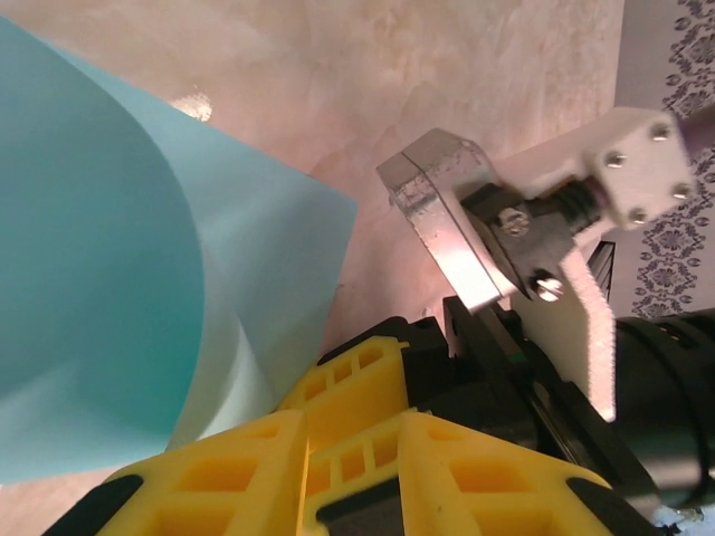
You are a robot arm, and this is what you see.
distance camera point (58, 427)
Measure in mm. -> 105 millimetres.
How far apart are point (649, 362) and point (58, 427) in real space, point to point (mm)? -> 156 millimetres.
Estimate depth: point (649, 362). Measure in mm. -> 123 millimetres.
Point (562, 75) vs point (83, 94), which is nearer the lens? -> Point (83, 94).
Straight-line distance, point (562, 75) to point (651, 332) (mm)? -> 286 millimetres.
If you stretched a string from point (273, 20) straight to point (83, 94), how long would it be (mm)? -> 62 millimetres.
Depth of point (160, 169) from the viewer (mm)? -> 114 millimetres.
